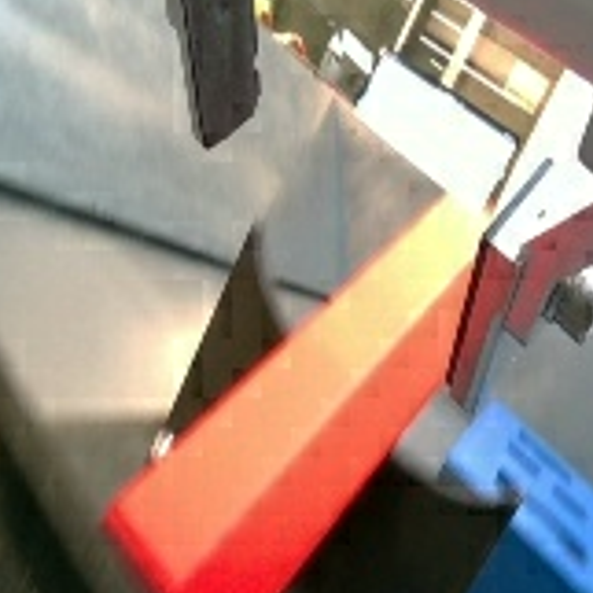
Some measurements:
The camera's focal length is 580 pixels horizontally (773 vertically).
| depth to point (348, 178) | 69 cm |
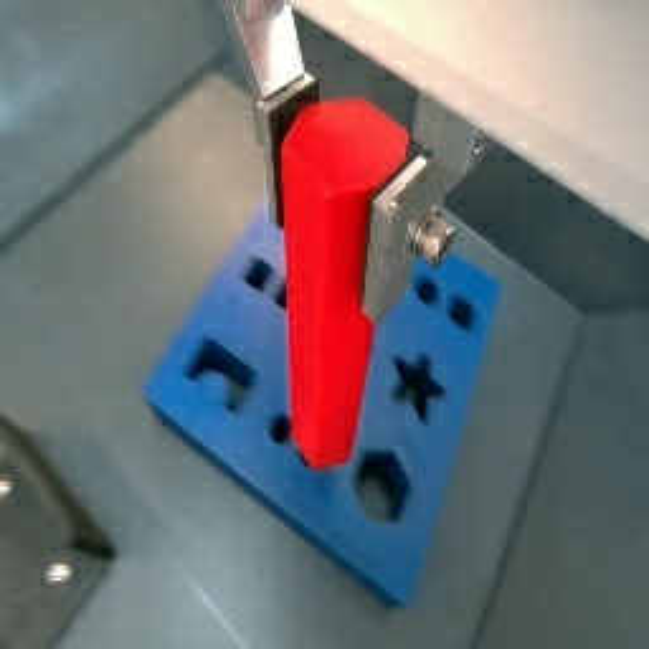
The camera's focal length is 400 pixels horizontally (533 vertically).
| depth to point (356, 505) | 29 cm |
